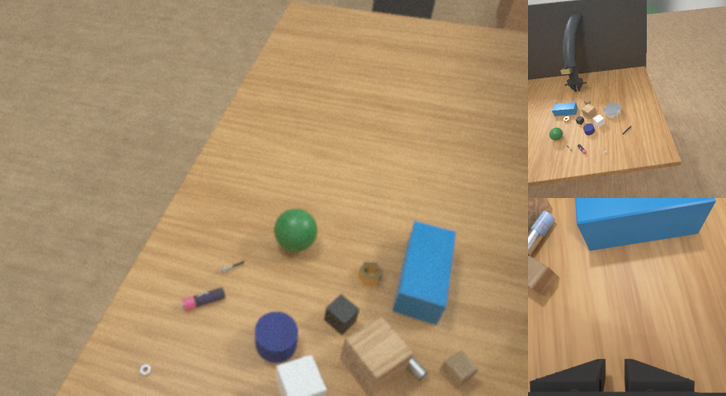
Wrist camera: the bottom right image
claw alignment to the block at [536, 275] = left 0.07m, up 0.07m
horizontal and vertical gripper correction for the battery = left 0.08m, up 0.12m
